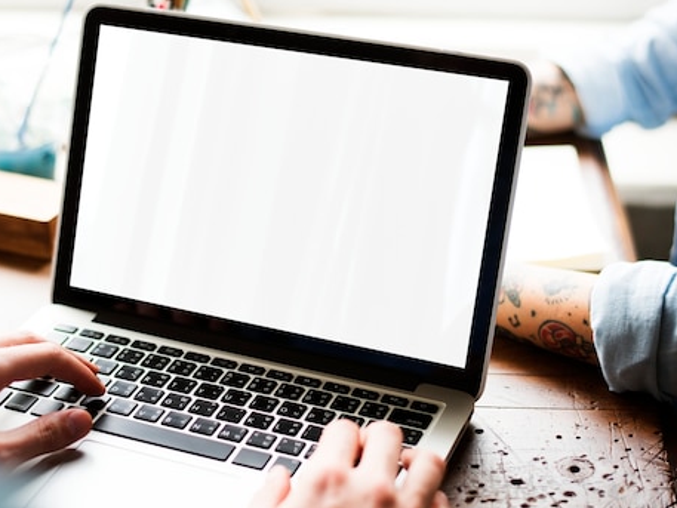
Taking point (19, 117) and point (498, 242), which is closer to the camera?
point (498, 242)

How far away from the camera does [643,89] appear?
1160 millimetres

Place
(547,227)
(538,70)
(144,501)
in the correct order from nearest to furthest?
(144,501) < (547,227) < (538,70)

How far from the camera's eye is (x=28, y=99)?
1.01m

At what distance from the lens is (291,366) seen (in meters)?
0.77

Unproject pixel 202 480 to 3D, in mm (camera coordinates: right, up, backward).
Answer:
(-89, -148, -669)

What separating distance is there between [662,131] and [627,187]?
15cm

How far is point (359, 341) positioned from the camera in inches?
29.9

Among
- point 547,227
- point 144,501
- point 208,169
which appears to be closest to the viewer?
point 144,501

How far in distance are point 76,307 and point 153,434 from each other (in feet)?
0.55

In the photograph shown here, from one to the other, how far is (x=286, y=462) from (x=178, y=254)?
0.65 ft

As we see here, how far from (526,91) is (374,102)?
11 cm

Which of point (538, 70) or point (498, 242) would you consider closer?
point (498, 242)

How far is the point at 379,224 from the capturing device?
75 cm

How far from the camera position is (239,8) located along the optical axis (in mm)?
1387

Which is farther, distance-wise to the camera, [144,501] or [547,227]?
[547,227]

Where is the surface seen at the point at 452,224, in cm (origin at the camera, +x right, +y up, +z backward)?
(8, 2, -73)

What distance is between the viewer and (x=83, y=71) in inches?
31.1

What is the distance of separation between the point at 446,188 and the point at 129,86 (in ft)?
0.84

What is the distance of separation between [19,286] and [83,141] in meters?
0.17

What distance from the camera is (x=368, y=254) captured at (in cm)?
75

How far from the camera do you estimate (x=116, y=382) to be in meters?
0.75

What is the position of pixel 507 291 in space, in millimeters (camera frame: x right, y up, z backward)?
(138, -30, -852)
